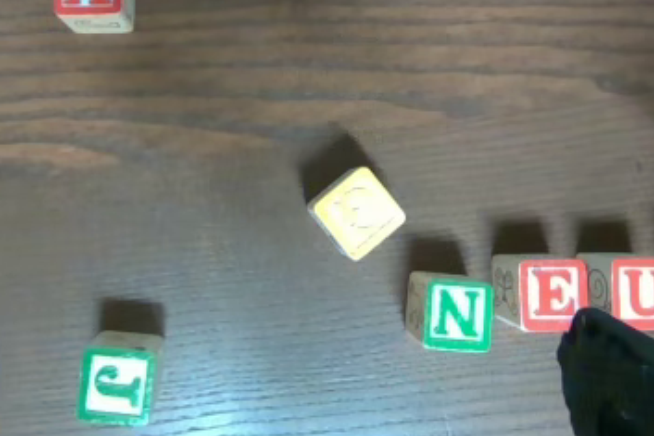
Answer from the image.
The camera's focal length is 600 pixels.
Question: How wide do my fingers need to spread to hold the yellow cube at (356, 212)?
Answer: 3.1 cm

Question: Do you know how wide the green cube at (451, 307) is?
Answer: 3.7 cm

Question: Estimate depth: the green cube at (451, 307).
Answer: 25.8 cm

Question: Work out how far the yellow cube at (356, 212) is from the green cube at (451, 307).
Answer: 5.7 cm

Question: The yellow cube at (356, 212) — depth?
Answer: 26.1 cm

